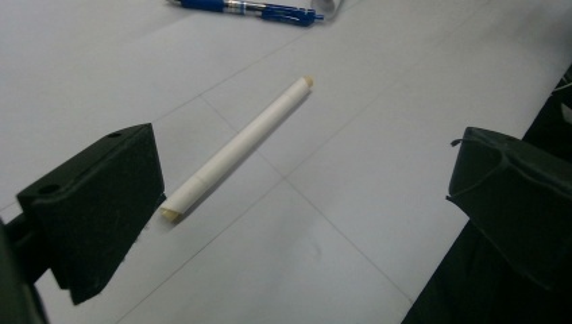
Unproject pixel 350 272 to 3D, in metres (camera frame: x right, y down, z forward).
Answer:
(0.038, 0.065, 0.174)

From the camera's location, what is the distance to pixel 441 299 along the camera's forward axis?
0.572ft

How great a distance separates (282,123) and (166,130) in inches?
3.26

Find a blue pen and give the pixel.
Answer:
[243,7]

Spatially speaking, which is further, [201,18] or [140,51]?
[201,18]

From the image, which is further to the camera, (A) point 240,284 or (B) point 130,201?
(A) point 240,284

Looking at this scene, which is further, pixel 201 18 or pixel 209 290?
pixel 201 18

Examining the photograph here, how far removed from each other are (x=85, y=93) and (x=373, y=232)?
22.4 centimetres

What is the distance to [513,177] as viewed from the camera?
0.065 metres

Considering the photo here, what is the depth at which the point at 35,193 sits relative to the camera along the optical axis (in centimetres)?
5.5

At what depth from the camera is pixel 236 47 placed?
0.252 metres

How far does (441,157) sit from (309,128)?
0.104m

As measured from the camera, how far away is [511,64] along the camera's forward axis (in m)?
0.293

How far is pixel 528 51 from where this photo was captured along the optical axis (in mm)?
307

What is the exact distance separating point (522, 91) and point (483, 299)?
0.682 feet

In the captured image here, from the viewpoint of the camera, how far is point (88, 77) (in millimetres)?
218

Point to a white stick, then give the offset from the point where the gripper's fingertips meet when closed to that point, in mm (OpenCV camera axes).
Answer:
(238, 145), offset (-37, -7, 88)

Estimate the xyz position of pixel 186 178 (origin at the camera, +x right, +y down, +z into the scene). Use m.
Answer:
(-0.064, 0.011, 0.189)

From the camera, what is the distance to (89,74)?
0.718 ft
